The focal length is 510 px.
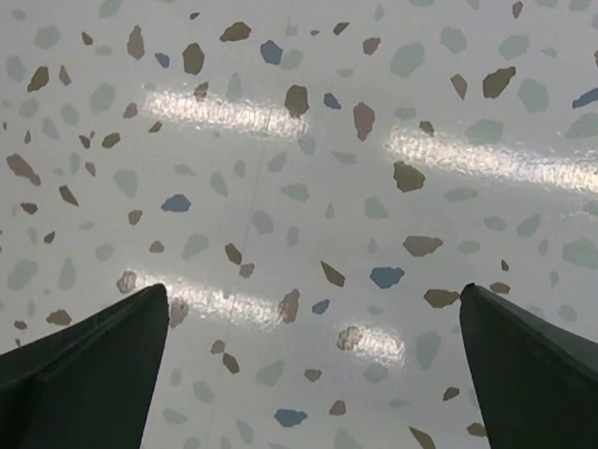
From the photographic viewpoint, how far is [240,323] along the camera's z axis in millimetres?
305

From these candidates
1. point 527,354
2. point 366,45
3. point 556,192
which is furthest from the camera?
point 366,45

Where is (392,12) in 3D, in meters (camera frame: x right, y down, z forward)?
(0.052, -0.117, 0.281)

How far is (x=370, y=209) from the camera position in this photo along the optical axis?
0.935ft

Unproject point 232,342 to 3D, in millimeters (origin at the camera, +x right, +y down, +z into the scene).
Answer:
(-40, 71, 307)

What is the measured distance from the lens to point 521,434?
0.10 metres

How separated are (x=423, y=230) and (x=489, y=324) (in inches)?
6.18

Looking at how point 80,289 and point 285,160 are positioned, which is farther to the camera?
point 80,289

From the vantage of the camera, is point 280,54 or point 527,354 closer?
point 527,354

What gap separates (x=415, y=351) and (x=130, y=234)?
0.19 meters

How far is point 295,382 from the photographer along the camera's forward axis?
0.30 m

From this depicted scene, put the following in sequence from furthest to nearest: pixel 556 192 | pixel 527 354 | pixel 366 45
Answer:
pixel 366 45 > pixel 556 192 > pixel 527 354

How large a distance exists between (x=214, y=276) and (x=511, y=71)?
0.20 metres

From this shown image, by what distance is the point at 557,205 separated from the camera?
0.26 m

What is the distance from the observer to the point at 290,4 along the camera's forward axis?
295 millimetres

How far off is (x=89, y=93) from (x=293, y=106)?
0.445 feet

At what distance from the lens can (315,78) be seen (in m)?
0.29

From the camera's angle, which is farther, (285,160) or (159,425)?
(159,425)

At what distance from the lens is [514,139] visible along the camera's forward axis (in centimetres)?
26.6

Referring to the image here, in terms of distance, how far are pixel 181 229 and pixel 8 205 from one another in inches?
5.05

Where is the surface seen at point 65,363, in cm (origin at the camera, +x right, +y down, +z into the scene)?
(-4.1, 2.5, 9.0)

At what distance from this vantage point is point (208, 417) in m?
0.31

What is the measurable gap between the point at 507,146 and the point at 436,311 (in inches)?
3.81
